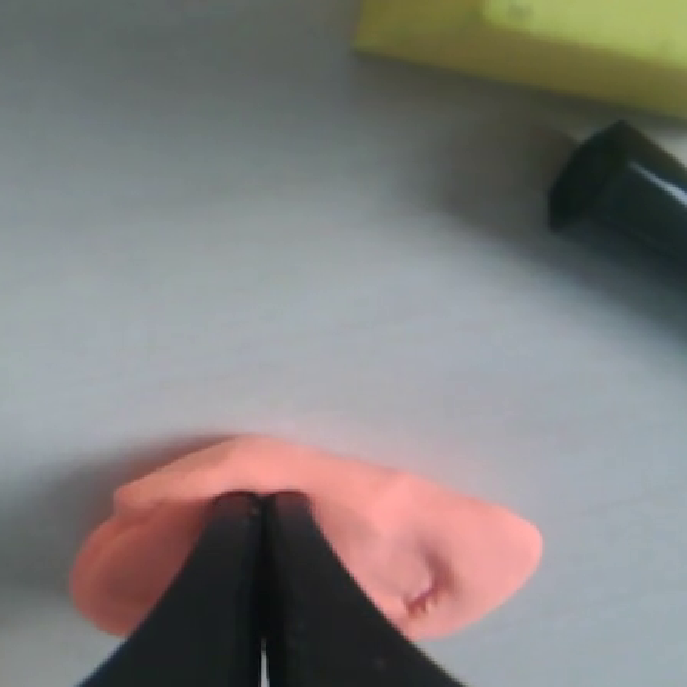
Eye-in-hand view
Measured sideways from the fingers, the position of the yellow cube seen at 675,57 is 4.5cm to the right.
